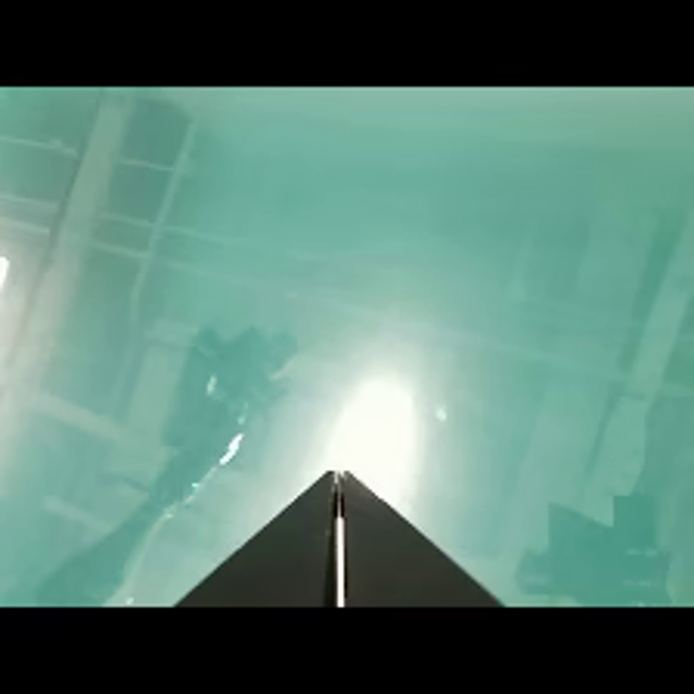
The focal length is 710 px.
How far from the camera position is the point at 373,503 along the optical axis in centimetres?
14.5

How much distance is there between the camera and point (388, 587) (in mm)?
108

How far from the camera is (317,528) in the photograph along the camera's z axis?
13.3 centimetres

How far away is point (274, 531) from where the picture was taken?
13.1cm

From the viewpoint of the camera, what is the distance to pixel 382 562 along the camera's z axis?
0.117 metres

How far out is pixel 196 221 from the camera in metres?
0.438

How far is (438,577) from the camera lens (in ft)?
0.366
